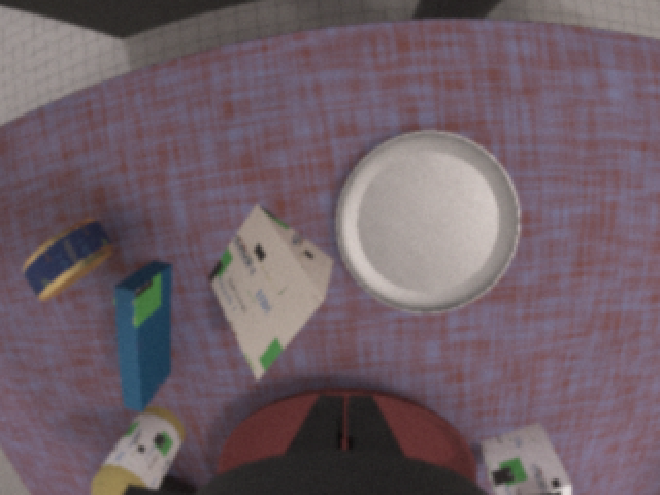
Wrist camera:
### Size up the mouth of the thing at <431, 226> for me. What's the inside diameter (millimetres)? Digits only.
146

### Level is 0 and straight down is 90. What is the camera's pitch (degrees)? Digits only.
74

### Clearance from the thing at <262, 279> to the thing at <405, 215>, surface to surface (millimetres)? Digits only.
9

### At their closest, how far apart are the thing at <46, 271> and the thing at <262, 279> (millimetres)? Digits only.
92

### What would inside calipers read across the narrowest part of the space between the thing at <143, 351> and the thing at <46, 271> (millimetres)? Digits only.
31

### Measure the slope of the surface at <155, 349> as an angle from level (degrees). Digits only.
90

